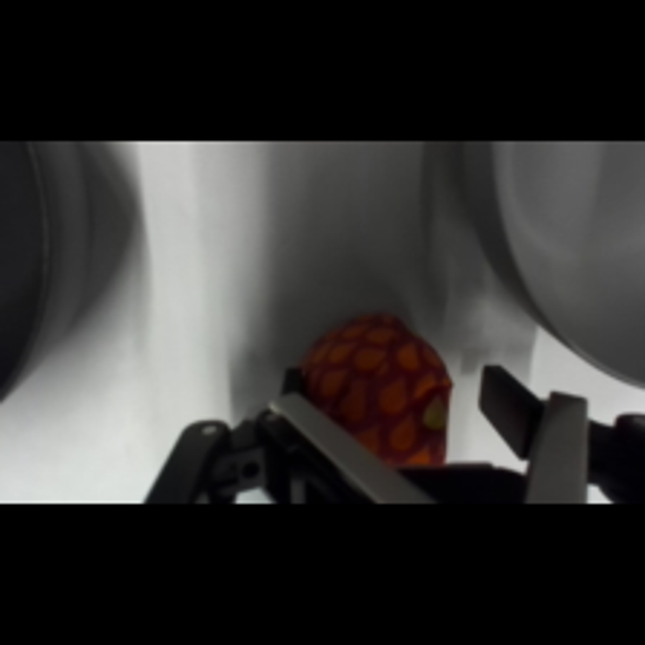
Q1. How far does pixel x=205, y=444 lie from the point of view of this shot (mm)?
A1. About 95 mm.

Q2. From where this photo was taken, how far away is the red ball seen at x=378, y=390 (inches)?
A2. Close to 4.8 in.

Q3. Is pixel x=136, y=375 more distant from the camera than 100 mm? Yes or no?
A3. Yes

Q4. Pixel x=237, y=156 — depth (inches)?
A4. It's roughly 5.9 in from the lens.

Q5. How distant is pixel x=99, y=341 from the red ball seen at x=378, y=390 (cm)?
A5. I get 13.4 cm.

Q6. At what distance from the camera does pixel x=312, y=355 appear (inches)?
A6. 5.5 in, roughly.

